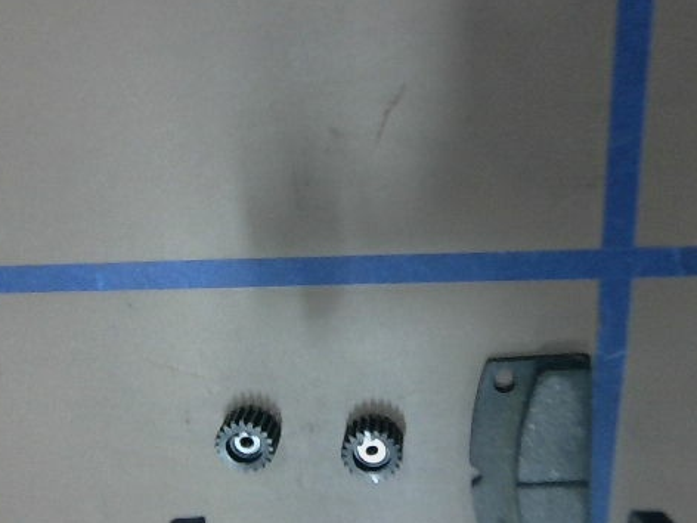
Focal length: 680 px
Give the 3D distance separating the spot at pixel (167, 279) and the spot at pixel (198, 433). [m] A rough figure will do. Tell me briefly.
roughly 0.06 meters
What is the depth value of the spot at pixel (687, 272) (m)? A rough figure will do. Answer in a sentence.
I'd say 0.21 meters.
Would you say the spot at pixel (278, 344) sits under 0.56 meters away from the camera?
yes
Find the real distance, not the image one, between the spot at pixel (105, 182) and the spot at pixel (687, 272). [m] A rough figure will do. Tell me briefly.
Approximately 0.19 meters.
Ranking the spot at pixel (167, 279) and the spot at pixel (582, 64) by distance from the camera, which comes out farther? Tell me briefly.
Farther: the spot at pixel (167, 279)
